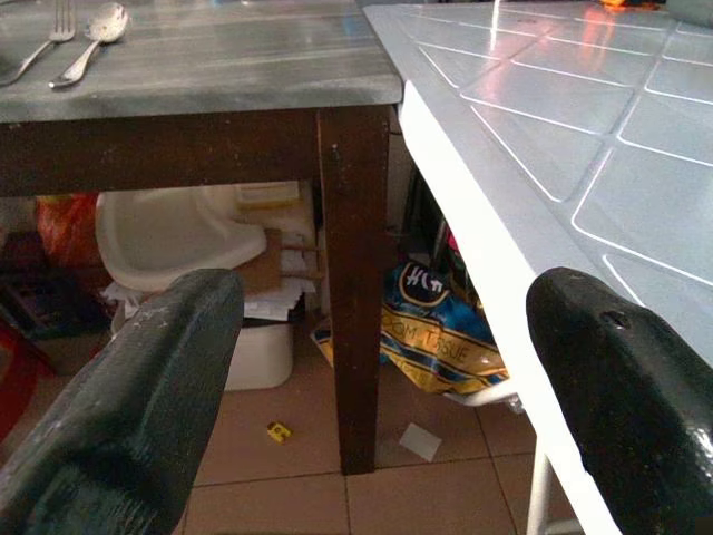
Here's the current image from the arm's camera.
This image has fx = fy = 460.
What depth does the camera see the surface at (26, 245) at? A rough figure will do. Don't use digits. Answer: ninety-six centimetres
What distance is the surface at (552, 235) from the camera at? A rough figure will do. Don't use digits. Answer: eighteen centimetres
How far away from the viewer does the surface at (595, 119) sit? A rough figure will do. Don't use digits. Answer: twenty-eight centimetres
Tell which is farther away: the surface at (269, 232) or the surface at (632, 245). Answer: the surface at (269, 232)
